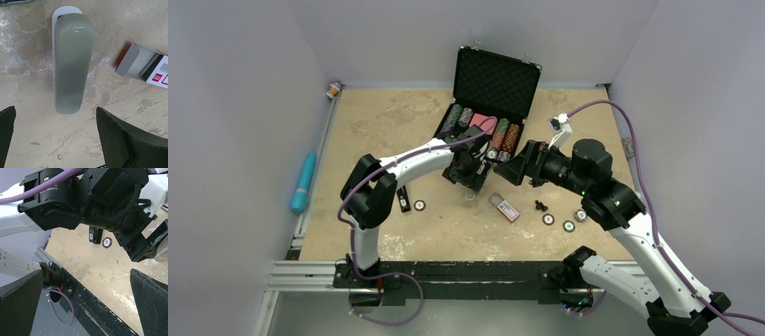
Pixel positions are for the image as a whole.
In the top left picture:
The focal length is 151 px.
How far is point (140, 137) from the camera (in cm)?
7.6
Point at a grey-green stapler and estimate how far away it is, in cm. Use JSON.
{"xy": [72, 63], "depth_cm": 11.7}
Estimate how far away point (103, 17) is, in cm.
15.0
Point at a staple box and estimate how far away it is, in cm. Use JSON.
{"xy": [165, 70], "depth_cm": 17.5}
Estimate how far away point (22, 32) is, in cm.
15.0
